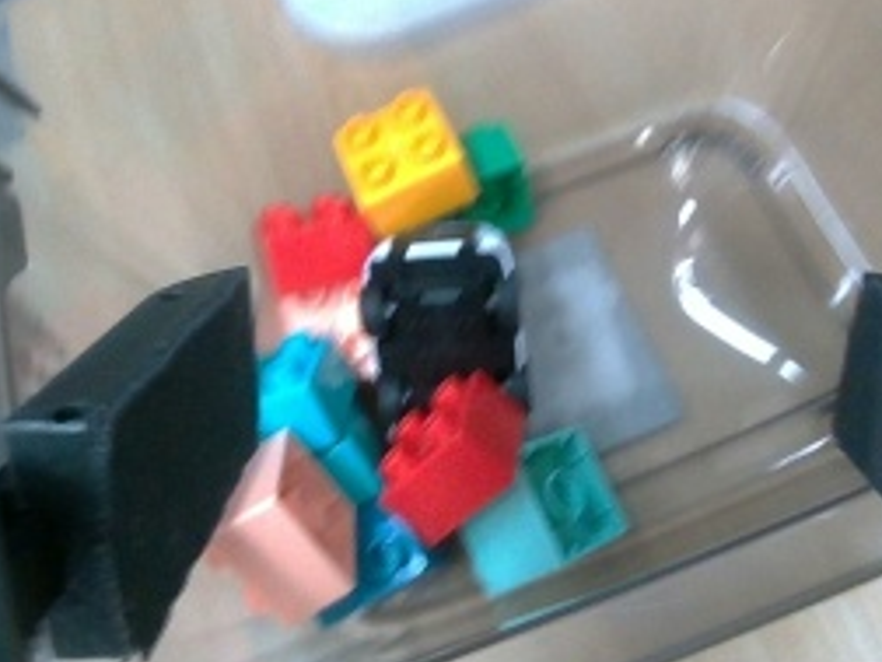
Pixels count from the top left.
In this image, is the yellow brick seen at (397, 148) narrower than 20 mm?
no
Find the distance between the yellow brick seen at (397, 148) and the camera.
8.6 in
